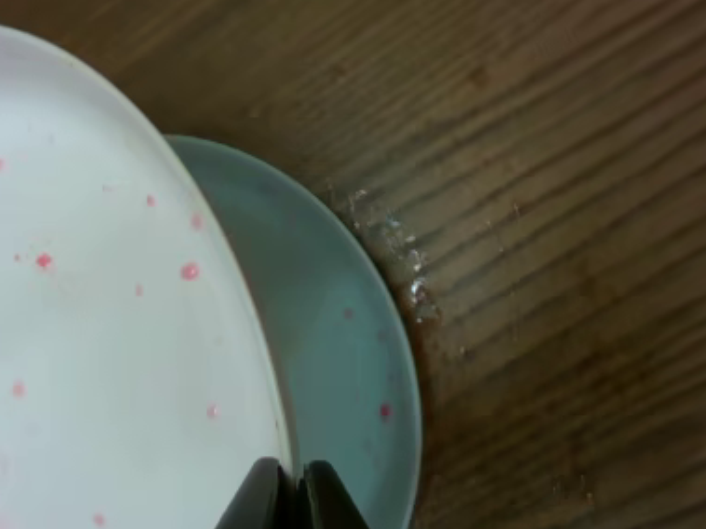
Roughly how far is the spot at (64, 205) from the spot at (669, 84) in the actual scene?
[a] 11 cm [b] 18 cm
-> b
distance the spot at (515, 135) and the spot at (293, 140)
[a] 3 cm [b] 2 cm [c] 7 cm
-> c
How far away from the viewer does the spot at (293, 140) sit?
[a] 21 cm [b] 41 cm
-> a
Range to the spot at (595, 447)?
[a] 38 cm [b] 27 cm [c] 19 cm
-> c
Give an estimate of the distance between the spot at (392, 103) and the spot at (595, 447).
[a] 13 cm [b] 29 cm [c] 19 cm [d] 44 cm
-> a
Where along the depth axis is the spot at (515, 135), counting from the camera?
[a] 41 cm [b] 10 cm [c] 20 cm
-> c
